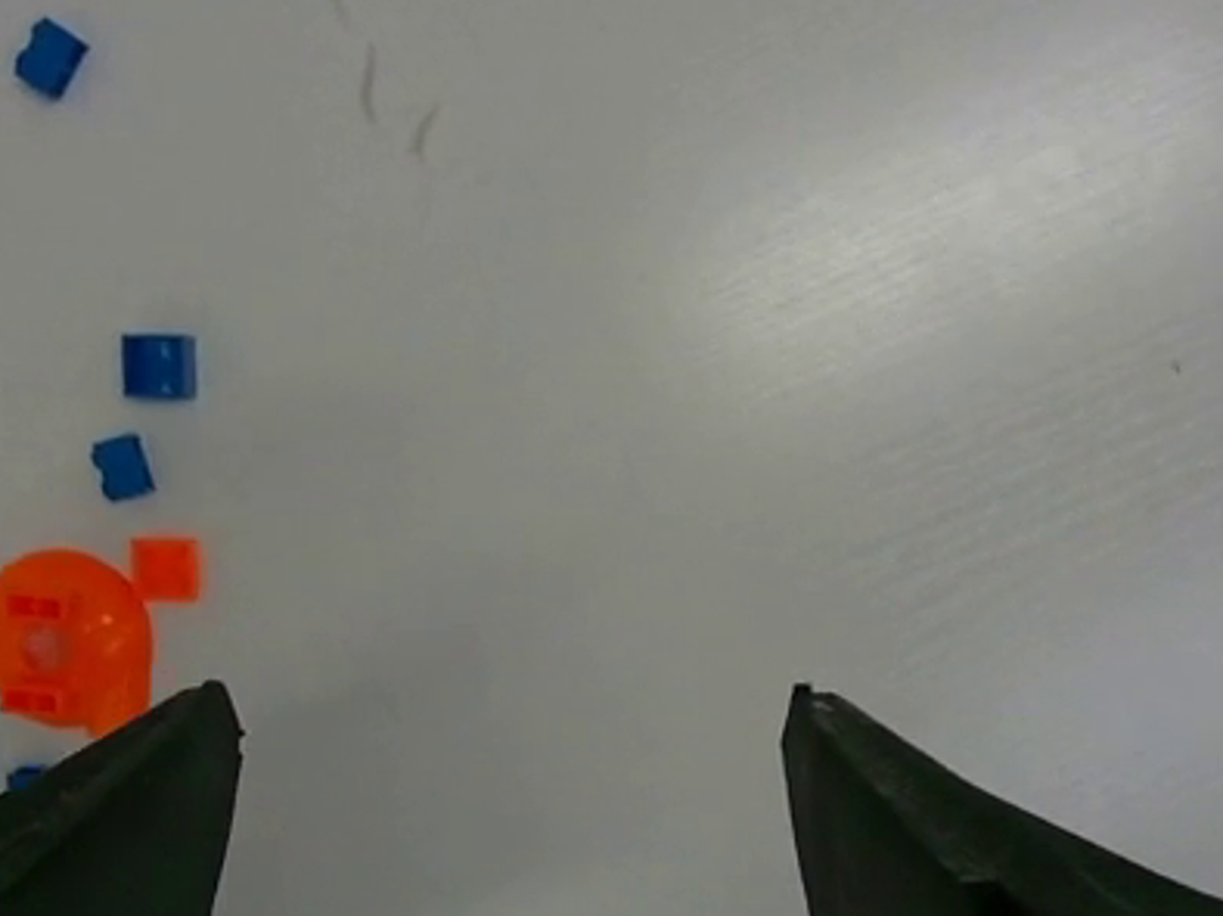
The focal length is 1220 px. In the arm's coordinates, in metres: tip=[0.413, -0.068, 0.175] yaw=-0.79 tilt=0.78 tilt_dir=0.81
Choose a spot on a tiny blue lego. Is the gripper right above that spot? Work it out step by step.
Tiny blue lego: pixel (48, 60)
Where the gripper would land: (555, 581)
Offset right in the picture ~ -0.121 m
Offset up in the picture ~ 0.128 m
Picture right, in the arm's axes = (cos(yaw), sin(yaw)) = (cos(-0.79), sin(-0.79)) = (0.704, -0.710)
Picture up, in the arm's axes = (-sin(yaw), cos(yaw)) = (0.710, 0.704)
Move = offset right * picture right + offset up * picture up = -0.121 * (0.704, -0.710) + 0.128 * (0.710, 0.704) = (0.006, 0.176) m
Target = tip + move = (0.413, -0.068) + (0.006, 0.176) = (0.419, 0.108) m
Distance to move = sqrt(0.006**2 + 0.176**2) = 0.176 m
Lined up (within 0.02 m)? 0.176 >= 0.02, so no
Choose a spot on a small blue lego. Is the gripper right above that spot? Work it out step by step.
Small blue lego: pixel (119, 458)
Where the gripper would land: (555, 581)
Offset right in the picture ~ -0.110 m
Offset up in the picture ~ 0.033 m
Picture right, in the arm's axes = (cos(yaw), sin(yaw)) = (cos(-0.79), sin(-0.79)) = (0.704, -0.710)
Picture up, in the arm's axes = (-sin(yaw), cos(yaw)) = (0.710, 0.704)
Move = offset right * picture right + offset up * picture up = -0.110 * (0.704, -0.710) + 0.033 * (0.710, 0.704) = (-0.054, 0.101) m
Target = tip + move = (0.413, -0.068) + (-0.054, 0.101) = (0.359, 0.033) m
Distance to move = sqrt((-0.054)**2 + 0.101**2) = 0.115 m
Lined up (within 0.02 m)? 0.115 >= 0.02, so no
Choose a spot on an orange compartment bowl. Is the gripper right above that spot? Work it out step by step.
Orange compartment bowl: pixel (63, 625)
Where the gripper would land: (555, 581)
Offset right in the picture ~ -0.127 m
Offset up in the picture ~ -0.010 m
Picture right, in the arm's axes = (cos(yaw), sin(yaw)) = (cos(-0.79), sin(-0.79)) = (0.704, -0.710)
Picture up, in the arm's axes = (-sin(yaw), cos(yaw)) = (0.710, 0.704)
Move = offset right * picture right + offset up * picture up = -0.127 * (0.704, -0.710) + (-0.010) * (0.710, 0.704) = (-0.097, 0.083) m
Target = tip + move = (0.413, -0.068) + (-0.097, 0.083) = (0.316, 0.015) m
Distance to move = sqrt((-0.097)**2 + 0.083**2) = 0.128 m
Lined up (within 0.02 m)? 0.128 >= 0.02, so no
